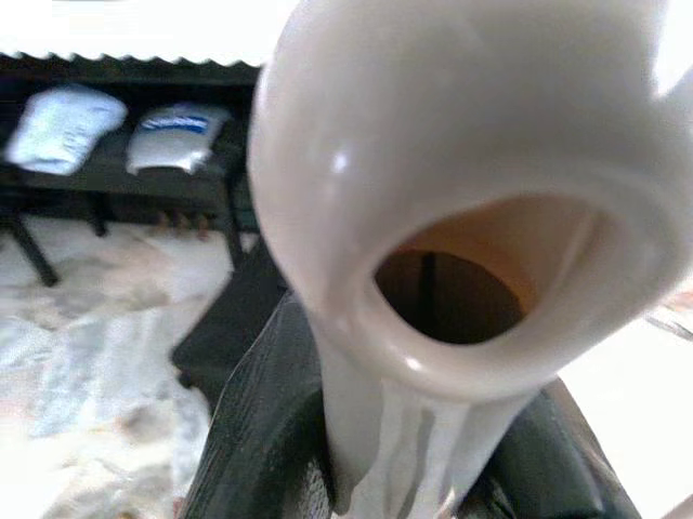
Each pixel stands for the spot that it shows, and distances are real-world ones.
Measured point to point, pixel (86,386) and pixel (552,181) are 118.2 centimetres apart.
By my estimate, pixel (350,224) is 8.4 centimetres from the camera.
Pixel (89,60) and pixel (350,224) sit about 101.0 centimetres from each other.
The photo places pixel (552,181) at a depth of 7.3 centimetres.
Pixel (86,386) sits 102.0 centimetres from the camera.
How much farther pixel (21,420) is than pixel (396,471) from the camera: 90.1 centimetres.
